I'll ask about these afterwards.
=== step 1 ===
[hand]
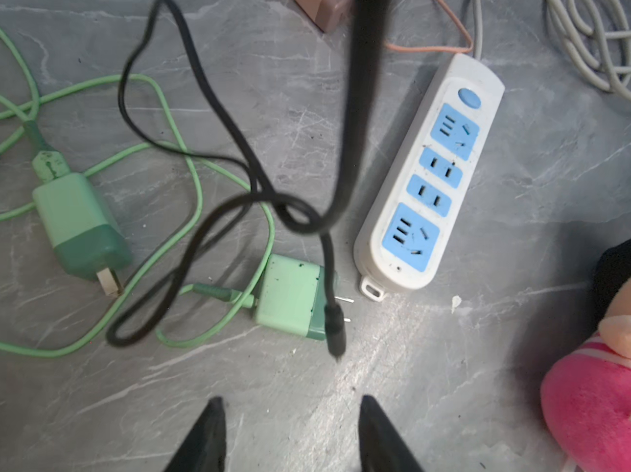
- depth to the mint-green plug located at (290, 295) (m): 0.195
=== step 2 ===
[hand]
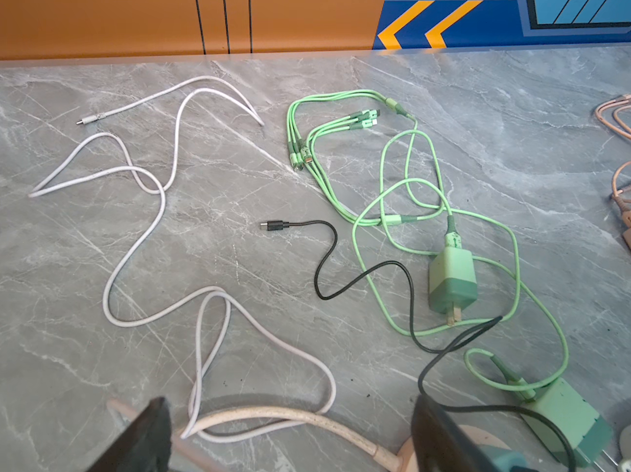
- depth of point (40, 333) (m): 0.264
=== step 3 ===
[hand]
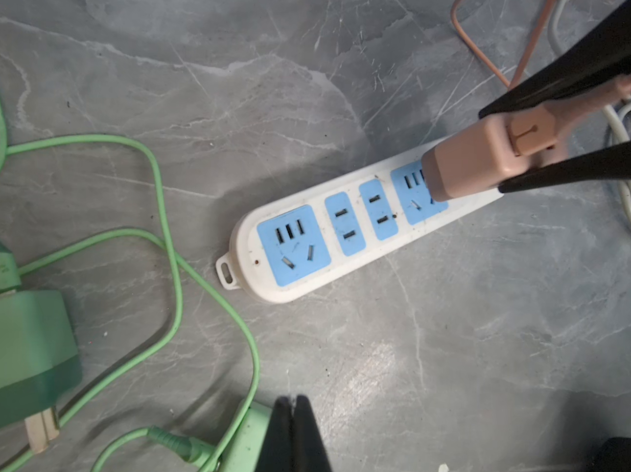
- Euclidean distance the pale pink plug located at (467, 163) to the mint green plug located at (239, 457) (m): 0.170
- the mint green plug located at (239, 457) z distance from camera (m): 0.162
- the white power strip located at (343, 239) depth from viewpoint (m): 0.191
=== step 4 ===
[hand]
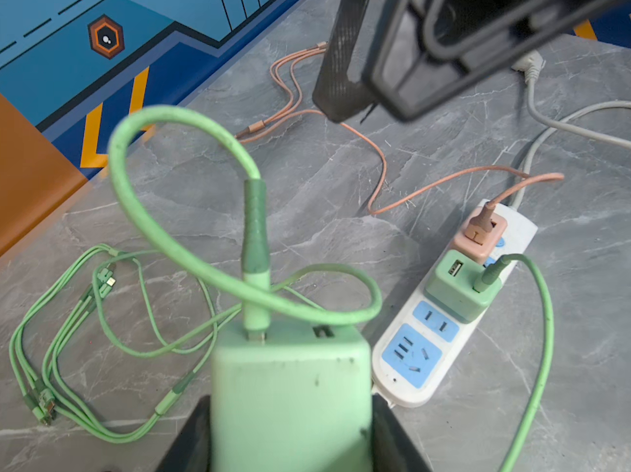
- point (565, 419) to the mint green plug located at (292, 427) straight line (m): 0.275
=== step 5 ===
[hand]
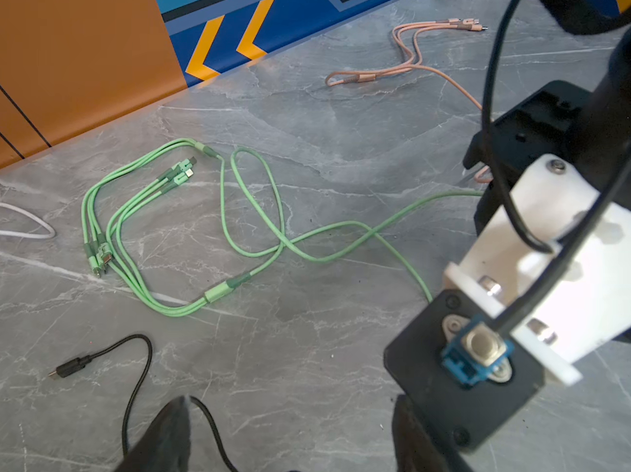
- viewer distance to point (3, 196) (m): 0.351
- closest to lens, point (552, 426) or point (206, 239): point (552, 426)
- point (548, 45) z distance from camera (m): 0.453
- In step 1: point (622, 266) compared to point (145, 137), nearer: point (145, 137)
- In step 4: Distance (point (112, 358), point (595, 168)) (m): 0.522
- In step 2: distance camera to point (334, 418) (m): 0.265
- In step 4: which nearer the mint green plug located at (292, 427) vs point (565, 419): mint green plug located at (292, 427)
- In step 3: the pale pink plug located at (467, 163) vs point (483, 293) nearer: pale pink plug located at (467, 163)
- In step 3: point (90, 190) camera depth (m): 0.172
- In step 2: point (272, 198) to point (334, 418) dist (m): 0.208
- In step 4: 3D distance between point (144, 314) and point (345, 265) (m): 0.213
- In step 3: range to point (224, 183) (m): 0.199
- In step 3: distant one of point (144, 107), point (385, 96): point (385, 96)
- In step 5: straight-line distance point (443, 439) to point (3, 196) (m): 0.478
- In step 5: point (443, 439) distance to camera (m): 0.079
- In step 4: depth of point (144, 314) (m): 0.333
